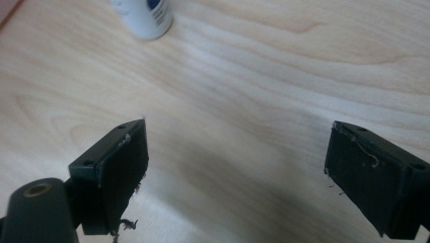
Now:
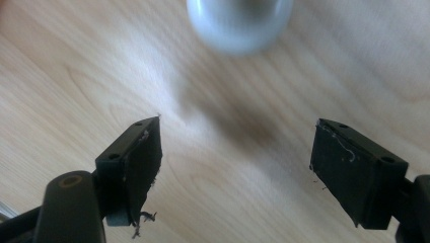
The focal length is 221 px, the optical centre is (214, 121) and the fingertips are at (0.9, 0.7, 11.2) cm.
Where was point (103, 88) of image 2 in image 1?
[49, 105]
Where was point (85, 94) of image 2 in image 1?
[29, 115]
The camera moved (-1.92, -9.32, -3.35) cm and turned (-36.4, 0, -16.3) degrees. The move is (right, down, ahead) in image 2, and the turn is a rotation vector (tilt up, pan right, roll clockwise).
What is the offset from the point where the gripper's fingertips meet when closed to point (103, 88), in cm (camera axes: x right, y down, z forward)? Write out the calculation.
Same point in image 1: (49, 105)
Lens distortion: small
Corrected for the turn = (49, 105) rotated by (36.4, 0, 16.3) degrees = (21, -143)
Parallax in y = -143 - 88 = -231 px
Pixels from centre = -143 - 121 = -264 px
Depth = (focal length · move down - pixels from centre · move ahead) / parallax = (221 · (-9.32) - (-264) · (-3.35)) / (-231) = (-2059.72 - 884.4) / (-231) = -2944.12 / (-231) = 12.7 cm
Right of the camera = (x - centre x) · depth / focal length = (103 - 214) · 12.7 / 221 = -6.4 cm
Down from the camera = (y - centre y) · depth / focal length = (88 - 121) · 12.7 / 221 = -1.9 cm
From the fingertips = (right, down, depth) - fingertips = (-6.4, -1.9, 12.7) - (0.9, 0.7, 11.2) = (-7.3, -2.6, 1.5) cm
Between the fingers? no
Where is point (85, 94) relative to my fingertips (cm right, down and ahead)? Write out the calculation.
Same point in image 1: (29, 115)
Lens distortion: small
Corrected for the turn = (29, 115) rotated by (36.4, 0, 16.3) degrees = (-5, -133)
Parallax in y = -133 - 94 = -227 px
Pixels from centre = -133 - 121 = -254 px
Depth = (focal length · move down - pixels from centre · move ahead) / parallax = (221 · (-9.32) - (-254) · (-3.35)) / (-227) = (-2059.72 - 850.9) / (-227) = -2910.62 / (-227) = 12.8 cm
Right of the camera = (x - centre x) · depth / focal length = (85 - 214) · 12.8 / 221 = -7.5 cm
Down from the camera = (y - centre y) · depth / focal length = (94 - 121) · 12.8 / 221 = -1.6 cm
From the fingertips = (right, down, depth) - fingertips = (-7.5, -1.6, 12.8) - (0.9, 0.7, 11.2) = (-8.4, -2.3, 1.6) cm
Between the fingers? no
